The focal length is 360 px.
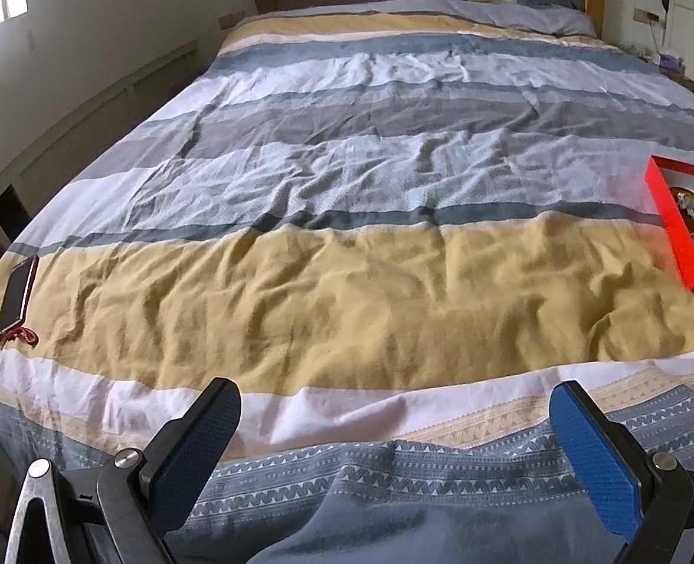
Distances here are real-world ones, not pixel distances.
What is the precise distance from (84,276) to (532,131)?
2.121 ft

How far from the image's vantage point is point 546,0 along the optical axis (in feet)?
3.778

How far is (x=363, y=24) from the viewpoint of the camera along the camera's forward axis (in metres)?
1.187

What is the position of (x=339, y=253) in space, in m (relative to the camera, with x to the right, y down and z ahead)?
(-0.007, -0.025, 0.325)

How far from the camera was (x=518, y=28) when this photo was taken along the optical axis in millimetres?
1138

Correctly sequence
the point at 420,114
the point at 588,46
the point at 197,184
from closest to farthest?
the point at 197,184, the point at 420,114, the point at 588,46

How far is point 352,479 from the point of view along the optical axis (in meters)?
0.166

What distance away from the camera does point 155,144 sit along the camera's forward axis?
0.631m

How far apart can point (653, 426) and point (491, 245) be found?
20.7 cm

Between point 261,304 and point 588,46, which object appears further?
point 588,46

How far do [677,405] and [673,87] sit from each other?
109.7 centimetres

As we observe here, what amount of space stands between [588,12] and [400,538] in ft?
7.171

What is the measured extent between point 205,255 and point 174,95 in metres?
1.850

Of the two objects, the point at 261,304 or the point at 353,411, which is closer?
the point at 353,411

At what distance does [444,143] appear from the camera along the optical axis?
44.8 cm

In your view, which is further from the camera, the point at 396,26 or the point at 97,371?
the point at 396,26

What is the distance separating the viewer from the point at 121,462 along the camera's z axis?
0.064 metres

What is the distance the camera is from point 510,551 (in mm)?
119

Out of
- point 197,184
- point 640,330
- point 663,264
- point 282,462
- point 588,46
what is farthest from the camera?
point 588,46

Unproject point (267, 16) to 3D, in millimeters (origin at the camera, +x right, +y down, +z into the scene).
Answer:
(-406, -1195, 1307)

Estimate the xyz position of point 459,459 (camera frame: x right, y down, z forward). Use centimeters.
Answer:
(5.6, 9.3, 16.7)

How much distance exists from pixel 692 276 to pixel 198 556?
0.457 meters

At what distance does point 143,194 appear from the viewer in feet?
1.541
